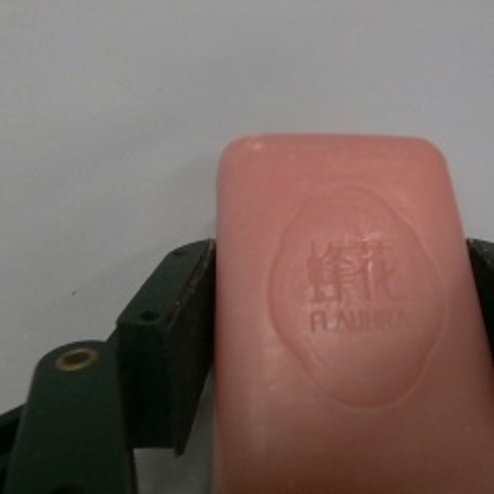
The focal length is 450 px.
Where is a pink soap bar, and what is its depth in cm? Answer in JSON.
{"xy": [361, 410], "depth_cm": 7.0}
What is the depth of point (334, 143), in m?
0.09
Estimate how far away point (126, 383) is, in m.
0.06
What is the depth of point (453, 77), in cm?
14.7
